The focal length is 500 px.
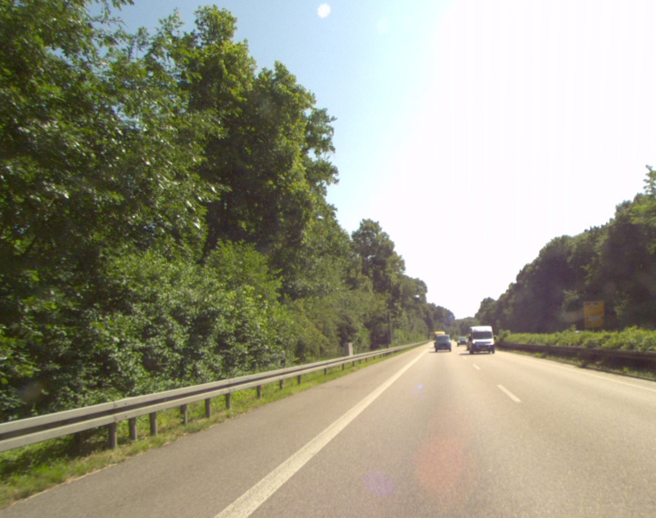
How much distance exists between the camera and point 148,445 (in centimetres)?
868

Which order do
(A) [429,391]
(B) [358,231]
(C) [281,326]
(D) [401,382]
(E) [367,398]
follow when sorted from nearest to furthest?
(E) [367,398] → (A) [429,391] → (D) [401,382] → (C) [281,326] → (B) [358,231]

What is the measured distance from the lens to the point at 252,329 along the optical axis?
58.7 feet

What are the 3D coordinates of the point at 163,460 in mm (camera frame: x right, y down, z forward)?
(-2328, 2969, 7590)

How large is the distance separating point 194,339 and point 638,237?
190 feet

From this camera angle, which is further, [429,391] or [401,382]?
[401,382]

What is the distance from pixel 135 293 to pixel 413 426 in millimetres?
6816

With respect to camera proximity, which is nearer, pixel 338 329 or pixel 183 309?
pixel 183 309

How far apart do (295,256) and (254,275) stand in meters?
7.50

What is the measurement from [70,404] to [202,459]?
3748 millimetres

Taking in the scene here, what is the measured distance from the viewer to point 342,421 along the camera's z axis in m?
10.1

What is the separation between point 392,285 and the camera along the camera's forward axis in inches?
2976

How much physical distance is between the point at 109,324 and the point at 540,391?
35.5ft

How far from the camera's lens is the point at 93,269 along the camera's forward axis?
1269 centimetres

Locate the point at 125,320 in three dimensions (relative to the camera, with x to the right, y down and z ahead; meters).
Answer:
(-4.39, 1.50, 12.50)

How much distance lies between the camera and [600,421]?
7.96m

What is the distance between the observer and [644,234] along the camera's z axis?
176 feet

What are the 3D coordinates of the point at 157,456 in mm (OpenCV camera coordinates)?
(-2531, 3051, 8024)

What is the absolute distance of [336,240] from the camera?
6209 centimetres

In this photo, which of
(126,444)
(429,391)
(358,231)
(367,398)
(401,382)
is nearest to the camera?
(126,444)

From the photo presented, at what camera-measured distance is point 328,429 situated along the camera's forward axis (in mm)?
9149

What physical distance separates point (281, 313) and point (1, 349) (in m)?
14.9

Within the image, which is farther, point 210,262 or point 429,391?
point 210,262
